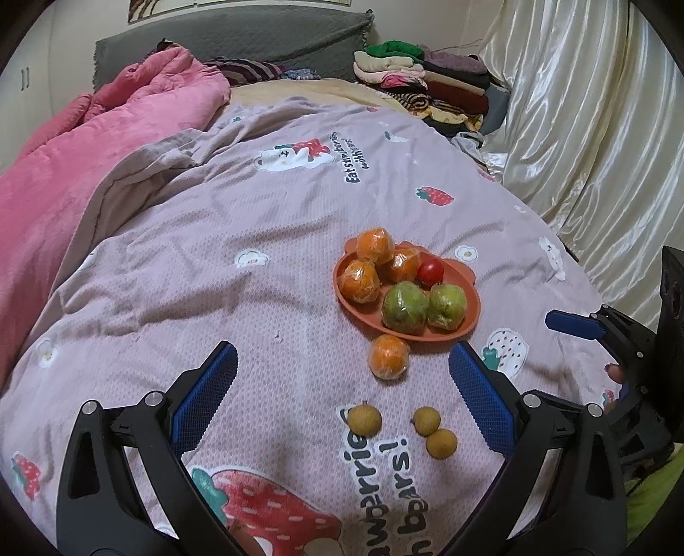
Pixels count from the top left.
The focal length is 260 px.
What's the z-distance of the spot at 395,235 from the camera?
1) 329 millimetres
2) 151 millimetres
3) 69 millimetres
1
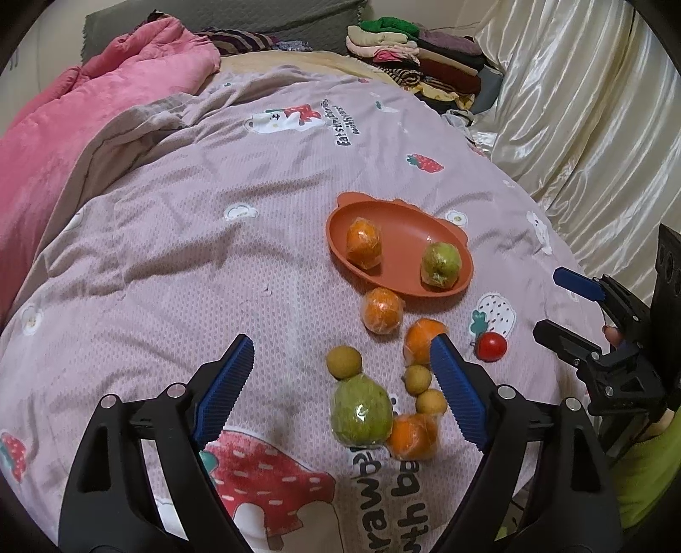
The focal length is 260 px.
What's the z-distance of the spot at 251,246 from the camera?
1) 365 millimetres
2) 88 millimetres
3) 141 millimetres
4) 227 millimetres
4
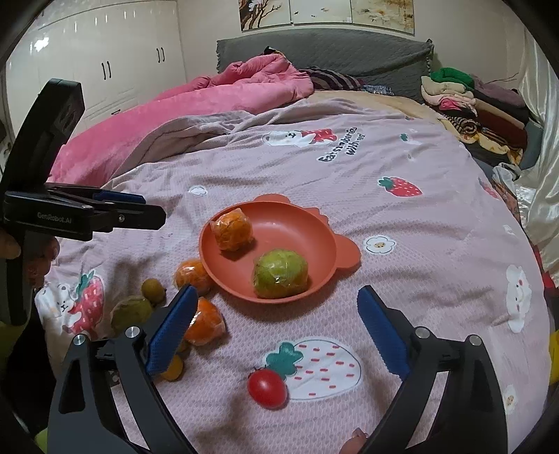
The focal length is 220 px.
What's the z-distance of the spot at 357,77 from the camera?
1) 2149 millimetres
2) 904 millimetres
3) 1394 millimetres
3
